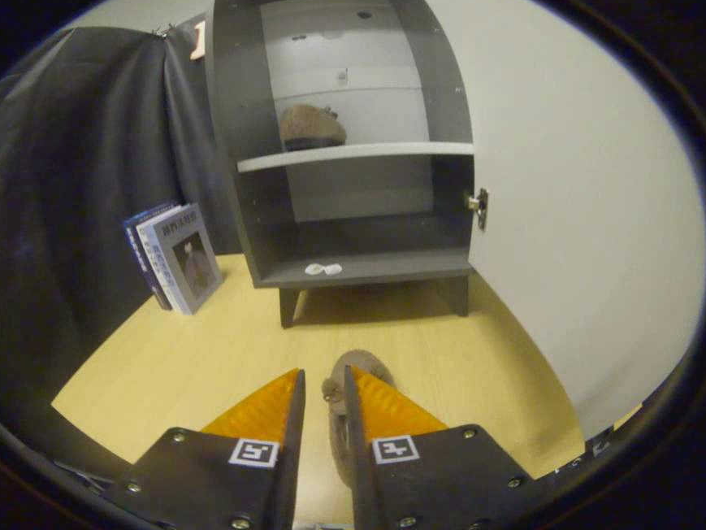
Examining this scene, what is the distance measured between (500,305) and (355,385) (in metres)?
0.461

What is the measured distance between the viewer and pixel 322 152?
1.000ft

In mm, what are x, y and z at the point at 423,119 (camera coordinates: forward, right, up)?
(501, 167, 371)

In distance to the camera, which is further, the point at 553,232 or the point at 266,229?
the point at 266,229

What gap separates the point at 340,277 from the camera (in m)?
0.390

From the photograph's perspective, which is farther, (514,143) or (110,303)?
(110,303)

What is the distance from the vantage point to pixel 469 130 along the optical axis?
1.031 feet

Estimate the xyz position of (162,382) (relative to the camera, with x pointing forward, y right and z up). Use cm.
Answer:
(33.1, -32.5, -23.7)

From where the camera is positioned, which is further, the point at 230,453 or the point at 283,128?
the point at 283,128

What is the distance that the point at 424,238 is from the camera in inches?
19.81

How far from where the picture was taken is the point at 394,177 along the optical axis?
0.595m

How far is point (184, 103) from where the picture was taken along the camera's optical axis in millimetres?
621

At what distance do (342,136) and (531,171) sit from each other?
319mm

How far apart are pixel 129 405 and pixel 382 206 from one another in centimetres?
72.8

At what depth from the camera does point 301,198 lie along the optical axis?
0.623 m

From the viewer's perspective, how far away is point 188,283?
1.724ft

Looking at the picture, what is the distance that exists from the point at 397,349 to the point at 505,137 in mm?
374

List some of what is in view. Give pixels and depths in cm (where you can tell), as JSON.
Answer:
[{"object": "grey shoe cabinet", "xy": [230, 110], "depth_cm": 28.8}, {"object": "small white scrap", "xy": [318, 268], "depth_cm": 41.8}, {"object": "dark cloth wall", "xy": [67, 176]}, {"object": "wooden floor", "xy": [189, 362], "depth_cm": 38.4}, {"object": "brown shoe", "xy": [357, 357]}]
